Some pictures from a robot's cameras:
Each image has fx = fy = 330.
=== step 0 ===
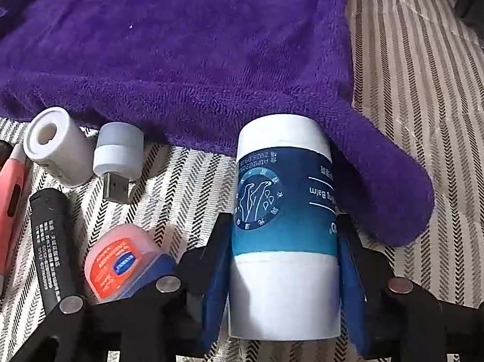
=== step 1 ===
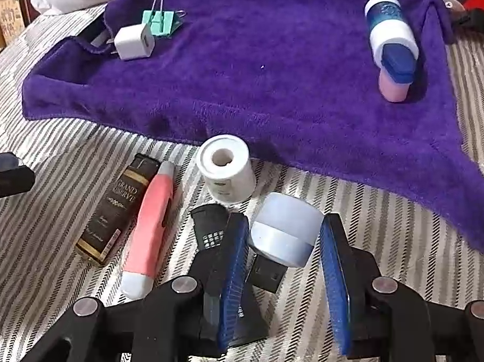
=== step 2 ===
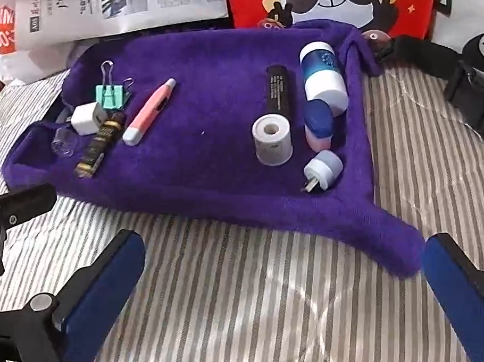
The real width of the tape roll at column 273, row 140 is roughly 2.8 centimeters.
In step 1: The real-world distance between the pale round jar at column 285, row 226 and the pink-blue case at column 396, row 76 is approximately 14.2 centimeters.
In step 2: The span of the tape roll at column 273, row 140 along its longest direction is 4.2 centimeters.
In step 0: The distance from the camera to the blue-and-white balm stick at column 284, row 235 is 9.1 centimeters.
